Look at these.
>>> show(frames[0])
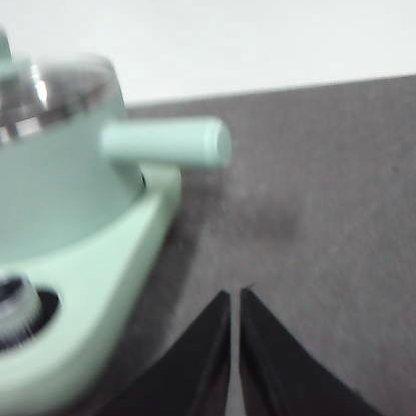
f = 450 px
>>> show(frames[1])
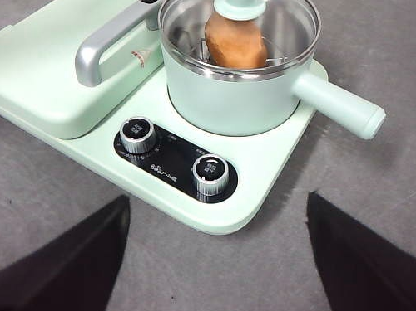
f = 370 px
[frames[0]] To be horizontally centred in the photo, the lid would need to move right.
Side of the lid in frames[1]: right.
